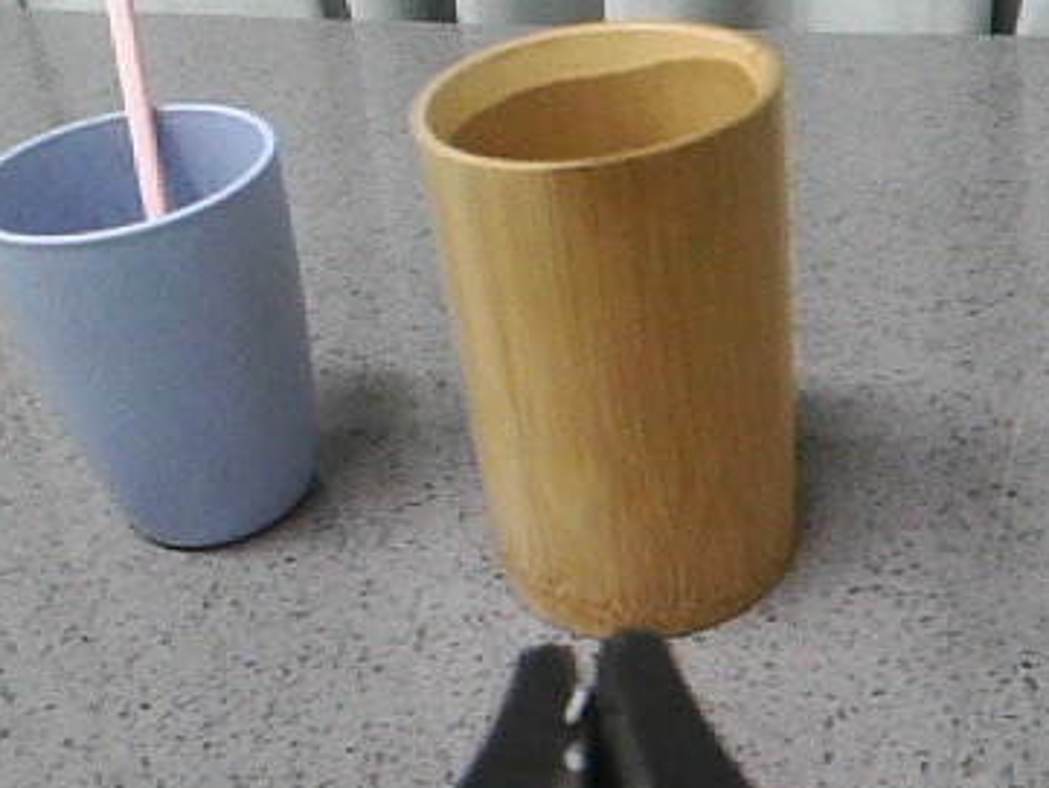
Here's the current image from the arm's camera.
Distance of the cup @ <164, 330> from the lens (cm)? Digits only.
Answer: 34.9
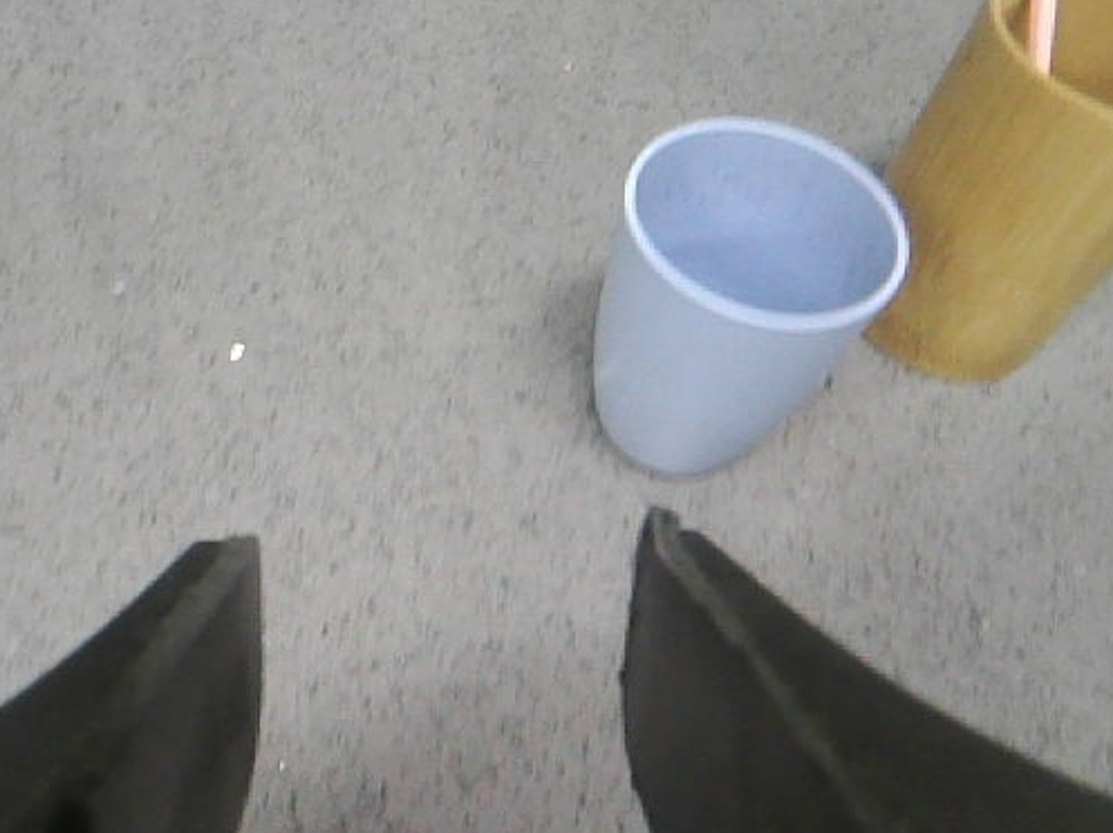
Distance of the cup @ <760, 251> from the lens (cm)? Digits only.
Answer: 35.5
